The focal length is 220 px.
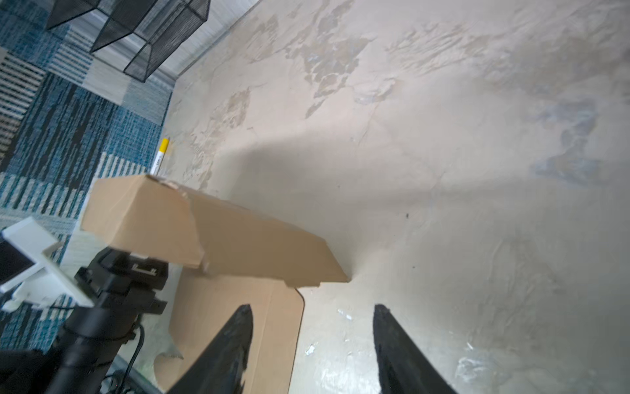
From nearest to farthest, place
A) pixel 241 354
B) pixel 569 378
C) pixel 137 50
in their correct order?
pixel 241 354
pixel 569 378
pixel 137 50

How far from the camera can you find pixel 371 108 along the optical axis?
0.821 feet

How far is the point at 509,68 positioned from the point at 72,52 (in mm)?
939

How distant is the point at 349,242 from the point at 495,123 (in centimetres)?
15.3

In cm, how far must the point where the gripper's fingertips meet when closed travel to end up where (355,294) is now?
12.3

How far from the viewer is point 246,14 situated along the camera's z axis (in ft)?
1.75

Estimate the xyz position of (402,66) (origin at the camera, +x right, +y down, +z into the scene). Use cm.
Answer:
(9.9, -13.0, 24.1)

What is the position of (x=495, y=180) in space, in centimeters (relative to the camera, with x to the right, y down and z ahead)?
(14.0, -1.0, 16.7)

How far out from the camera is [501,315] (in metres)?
0.15

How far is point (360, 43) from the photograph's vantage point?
28.7 centimetres

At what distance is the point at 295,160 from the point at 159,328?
37.0 cm

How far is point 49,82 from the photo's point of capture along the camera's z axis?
55.2cm

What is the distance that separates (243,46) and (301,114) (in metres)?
0.30

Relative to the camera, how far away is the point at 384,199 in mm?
213

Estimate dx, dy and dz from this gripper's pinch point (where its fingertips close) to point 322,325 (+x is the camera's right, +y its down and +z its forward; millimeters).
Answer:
(10, 68, 121)

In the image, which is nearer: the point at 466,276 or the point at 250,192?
the point at 466,276

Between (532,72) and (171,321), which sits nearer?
(532,72)

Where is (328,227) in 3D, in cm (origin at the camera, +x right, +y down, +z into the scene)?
(1.9, 3.3, 24.1)

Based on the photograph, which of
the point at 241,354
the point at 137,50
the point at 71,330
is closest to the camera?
the point at 241,354

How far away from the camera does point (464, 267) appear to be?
165 millimetres

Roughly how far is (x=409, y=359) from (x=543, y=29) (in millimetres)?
253

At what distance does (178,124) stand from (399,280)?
66.0cm

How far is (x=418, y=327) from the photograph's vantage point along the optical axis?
17.1 centimetres

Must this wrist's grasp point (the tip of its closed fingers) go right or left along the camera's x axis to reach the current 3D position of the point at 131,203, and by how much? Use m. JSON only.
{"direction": "left", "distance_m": 0.122}

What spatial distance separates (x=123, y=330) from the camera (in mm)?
252

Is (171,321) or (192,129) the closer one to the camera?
(171,321)

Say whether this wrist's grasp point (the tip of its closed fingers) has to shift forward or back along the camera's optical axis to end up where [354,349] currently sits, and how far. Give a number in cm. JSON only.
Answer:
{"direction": "forward", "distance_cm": 9.9}
